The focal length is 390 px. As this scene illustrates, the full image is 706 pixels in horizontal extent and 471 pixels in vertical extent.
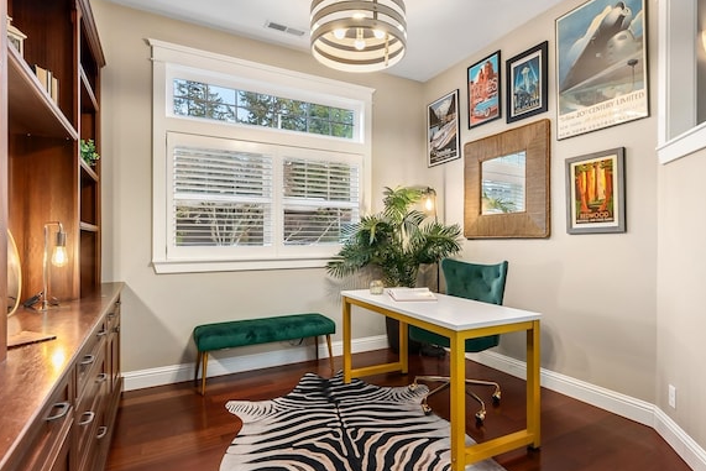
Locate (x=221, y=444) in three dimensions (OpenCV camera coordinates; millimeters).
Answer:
(-758, 1215, 2252)

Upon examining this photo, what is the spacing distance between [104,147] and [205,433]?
227 centimetres

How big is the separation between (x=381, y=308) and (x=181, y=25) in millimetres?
2925

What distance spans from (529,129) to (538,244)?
97 cm

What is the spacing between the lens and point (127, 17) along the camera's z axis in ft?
10.6

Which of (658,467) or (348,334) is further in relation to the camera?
(348,334)

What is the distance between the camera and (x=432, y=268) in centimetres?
433

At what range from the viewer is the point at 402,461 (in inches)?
79.5

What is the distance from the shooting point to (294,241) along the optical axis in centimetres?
384

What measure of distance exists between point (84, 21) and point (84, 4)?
0.37ft

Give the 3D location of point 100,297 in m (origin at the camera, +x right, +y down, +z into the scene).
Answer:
(-1.44, 0.36, 2.27)

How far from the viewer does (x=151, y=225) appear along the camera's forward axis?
10.6 feet

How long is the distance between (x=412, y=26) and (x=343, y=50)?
1381 mm

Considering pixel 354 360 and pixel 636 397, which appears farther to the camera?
pixel 354 360

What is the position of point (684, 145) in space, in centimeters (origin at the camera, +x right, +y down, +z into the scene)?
(183, -50, 207)

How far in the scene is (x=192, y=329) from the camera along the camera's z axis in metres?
3.35

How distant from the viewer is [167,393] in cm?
303

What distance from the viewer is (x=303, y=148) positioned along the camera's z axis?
3.85 m

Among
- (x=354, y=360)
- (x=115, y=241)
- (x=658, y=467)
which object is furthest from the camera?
(x=354, y=360)

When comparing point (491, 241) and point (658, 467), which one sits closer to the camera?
point (658, 467)

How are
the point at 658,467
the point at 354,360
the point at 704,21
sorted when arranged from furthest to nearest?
the point at 354,360 → the point at 704,21 → the point at 658,467

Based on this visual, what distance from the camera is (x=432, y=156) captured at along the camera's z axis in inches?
174

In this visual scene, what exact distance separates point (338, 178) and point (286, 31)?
1.41 meters
